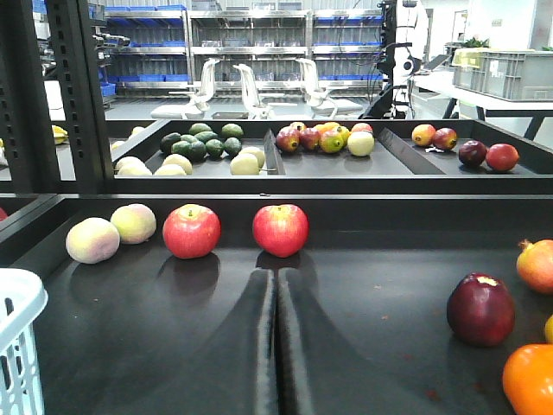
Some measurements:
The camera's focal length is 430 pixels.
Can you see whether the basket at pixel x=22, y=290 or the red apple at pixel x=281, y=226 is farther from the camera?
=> the red apple
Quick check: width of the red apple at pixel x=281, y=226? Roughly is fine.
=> 95 mm
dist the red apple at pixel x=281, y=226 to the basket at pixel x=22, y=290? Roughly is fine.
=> 406 mm
